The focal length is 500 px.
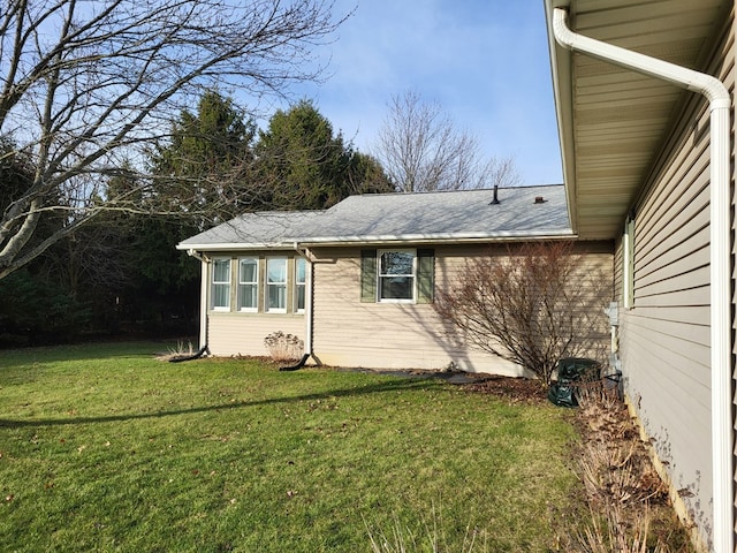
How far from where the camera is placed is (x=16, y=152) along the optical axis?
5.07 m

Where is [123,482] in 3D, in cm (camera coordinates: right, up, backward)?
(-210, -177, -431)

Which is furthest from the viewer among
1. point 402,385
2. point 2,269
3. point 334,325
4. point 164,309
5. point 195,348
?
point 164,309

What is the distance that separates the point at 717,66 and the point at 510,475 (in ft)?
11.5

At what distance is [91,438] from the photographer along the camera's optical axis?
5.62m

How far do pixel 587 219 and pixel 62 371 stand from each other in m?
10.7

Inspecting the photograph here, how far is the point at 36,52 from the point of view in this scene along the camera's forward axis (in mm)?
5797

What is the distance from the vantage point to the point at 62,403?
741 centimetres

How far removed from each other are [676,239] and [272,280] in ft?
33.3

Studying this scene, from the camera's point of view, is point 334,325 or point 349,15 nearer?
point 349,15

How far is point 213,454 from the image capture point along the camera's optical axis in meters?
5.04

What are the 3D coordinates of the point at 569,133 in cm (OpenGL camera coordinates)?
(144, 103, -360)

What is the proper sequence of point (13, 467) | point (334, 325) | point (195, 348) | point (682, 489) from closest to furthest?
point (682, 489) → point (13, 467) → point (334, 325) → point (195, 348)

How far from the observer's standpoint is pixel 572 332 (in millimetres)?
9352

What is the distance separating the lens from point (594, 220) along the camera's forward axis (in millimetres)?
7543

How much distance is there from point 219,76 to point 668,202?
508cm

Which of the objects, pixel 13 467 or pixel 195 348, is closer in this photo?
pixel 13 467

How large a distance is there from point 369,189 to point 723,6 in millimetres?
22738

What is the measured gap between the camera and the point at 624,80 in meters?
2.84

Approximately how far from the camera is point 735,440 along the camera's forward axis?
80.7 inches

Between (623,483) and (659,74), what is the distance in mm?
2647

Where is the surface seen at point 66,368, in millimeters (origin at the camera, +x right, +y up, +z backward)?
(-6746, -2043, -11195)

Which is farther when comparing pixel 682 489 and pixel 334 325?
pixel 334 325
